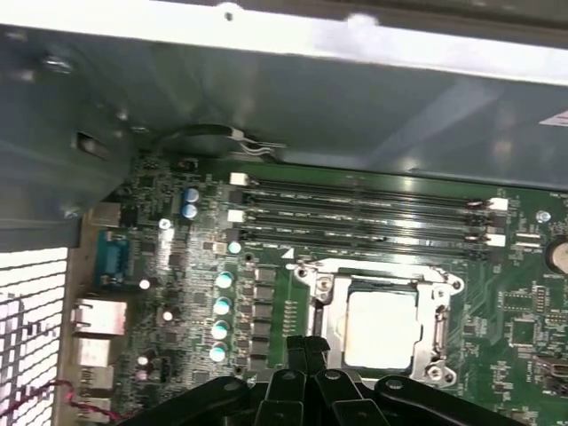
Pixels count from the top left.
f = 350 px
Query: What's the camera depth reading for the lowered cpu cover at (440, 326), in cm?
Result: approx. 21 cm
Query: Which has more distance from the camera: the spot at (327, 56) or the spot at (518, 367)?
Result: the spot at (518, 367)
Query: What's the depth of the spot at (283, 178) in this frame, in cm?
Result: approx. 21 cm
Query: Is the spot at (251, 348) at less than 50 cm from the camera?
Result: yes
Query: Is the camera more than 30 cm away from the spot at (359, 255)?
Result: no
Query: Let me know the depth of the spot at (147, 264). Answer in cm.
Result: approx. 20 cm
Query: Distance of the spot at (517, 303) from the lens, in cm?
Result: approx. 21 cm
